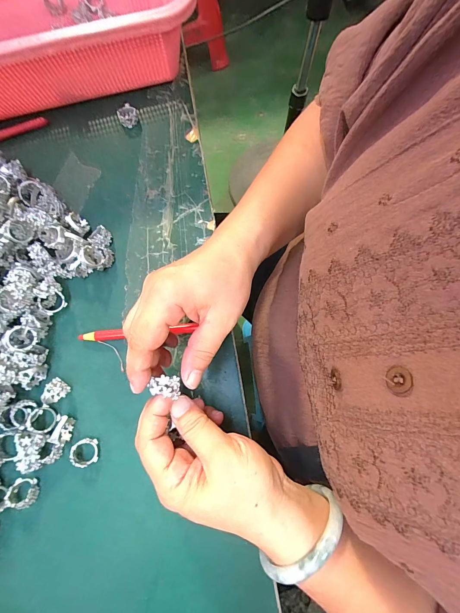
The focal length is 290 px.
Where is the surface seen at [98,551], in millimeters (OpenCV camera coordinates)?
(-110, 204, 243)

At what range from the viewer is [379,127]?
6.97 inches

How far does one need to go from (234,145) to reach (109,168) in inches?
38.87

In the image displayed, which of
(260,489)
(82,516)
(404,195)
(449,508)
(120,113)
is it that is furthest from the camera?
(120,113)

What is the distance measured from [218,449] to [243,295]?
0.101 m

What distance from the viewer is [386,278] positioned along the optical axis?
0.501ft

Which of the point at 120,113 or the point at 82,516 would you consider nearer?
the point at 82,516

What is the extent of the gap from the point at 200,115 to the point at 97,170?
1.044 metres

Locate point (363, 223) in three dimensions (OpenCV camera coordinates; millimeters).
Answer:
(75, -47, 165)

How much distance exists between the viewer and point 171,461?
0.191 metres

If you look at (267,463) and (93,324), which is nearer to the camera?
(267,463)

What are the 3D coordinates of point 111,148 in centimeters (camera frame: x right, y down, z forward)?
(-13.2, -17.6, 32.4)

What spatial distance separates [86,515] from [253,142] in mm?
1244

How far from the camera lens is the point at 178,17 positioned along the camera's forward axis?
0.839ft

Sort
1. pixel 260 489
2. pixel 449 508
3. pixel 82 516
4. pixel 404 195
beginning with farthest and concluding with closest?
pixel 82 516 → pixel 260 489 → pixel 404 195 → pixel 449 508

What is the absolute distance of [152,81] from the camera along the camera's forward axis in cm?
32.5

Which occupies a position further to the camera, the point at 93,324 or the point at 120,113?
the point at 120,113

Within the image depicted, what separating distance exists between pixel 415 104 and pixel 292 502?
25.0 centimetres

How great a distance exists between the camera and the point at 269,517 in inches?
7.07

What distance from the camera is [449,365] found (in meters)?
0.133

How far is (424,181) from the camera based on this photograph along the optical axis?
141 millimetres

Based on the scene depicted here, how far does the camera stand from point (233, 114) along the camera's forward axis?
1.197 m

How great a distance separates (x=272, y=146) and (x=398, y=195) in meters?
1.123
